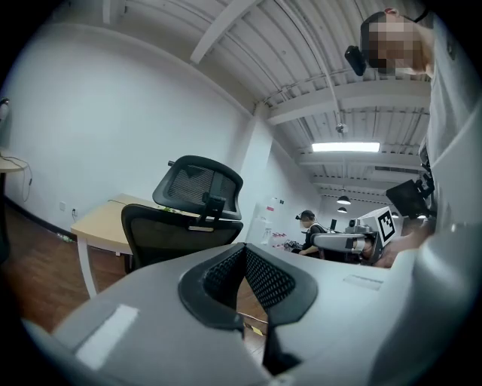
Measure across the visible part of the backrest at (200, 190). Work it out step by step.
Real size ≈ 18.3 cm
Endpoints: (195, 214), (208, 159)
Apparent size = √((208 - 195)² + (214 - 159)²) = 57 px
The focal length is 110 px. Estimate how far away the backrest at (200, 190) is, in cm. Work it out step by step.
Depth = focal length · real size / apparent size = 110 · 18.3 / 57 = 35.3 cm
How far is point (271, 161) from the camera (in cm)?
240.9
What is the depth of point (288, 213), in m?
3.269
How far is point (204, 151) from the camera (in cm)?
147.6
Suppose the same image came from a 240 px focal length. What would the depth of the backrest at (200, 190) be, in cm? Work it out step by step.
Depth = focal length · real size / apparent size = 240 · 18.3 / 57 = 77.1 cm
